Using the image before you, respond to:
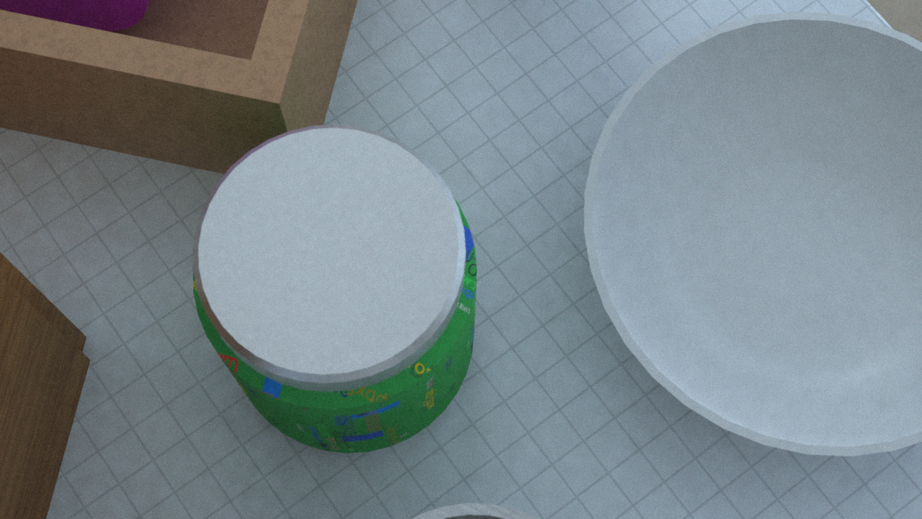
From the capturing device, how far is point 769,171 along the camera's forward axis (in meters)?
0.486

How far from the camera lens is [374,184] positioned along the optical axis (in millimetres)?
383

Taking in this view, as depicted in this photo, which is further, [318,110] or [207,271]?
[318,110]

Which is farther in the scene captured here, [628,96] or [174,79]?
[628,96]

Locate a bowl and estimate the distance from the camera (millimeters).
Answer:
(771, 230), 479 millimeters

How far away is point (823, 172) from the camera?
1.593 feet

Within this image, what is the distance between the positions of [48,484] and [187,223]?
0.103 m

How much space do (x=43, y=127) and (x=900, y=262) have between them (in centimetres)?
31.2

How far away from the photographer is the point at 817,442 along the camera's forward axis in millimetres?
422

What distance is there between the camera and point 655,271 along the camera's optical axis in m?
0.468

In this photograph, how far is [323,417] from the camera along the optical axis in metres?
0.395

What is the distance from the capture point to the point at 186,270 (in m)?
0.478

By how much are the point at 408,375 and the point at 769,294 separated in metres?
0.153

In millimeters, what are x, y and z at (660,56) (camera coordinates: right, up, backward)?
(75, 77, -505)

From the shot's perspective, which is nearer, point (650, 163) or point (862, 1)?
point (650, 163)

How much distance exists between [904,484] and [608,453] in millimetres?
101

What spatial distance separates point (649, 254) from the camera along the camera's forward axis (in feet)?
1.537

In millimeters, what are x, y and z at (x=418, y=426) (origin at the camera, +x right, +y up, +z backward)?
(-14, -56, -445)
